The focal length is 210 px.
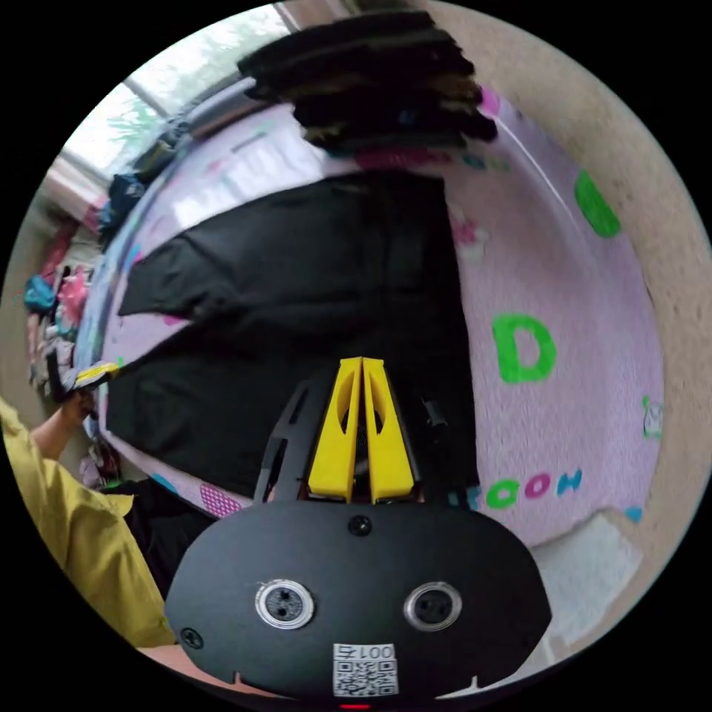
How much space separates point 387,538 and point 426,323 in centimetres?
17.5

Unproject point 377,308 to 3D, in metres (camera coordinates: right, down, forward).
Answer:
(0.019, -0.052, 0.197)

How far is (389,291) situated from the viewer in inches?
7.68

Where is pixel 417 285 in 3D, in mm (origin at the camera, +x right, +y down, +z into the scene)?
(58, -75, 190)

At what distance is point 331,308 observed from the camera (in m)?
0.201

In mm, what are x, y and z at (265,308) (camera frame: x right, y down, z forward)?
(-105, -61, 218)

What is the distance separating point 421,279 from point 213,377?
0.857ft

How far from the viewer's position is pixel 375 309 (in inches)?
7.76

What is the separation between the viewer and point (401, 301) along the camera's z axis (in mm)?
192

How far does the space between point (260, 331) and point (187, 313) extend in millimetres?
155

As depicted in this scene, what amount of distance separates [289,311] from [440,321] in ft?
0.497

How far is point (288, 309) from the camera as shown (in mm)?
211

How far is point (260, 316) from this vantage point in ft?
0.701

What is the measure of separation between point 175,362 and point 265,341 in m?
0.168

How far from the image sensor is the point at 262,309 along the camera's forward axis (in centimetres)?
21.7

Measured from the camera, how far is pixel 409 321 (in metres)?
0.190

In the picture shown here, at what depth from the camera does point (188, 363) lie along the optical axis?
0.233 m
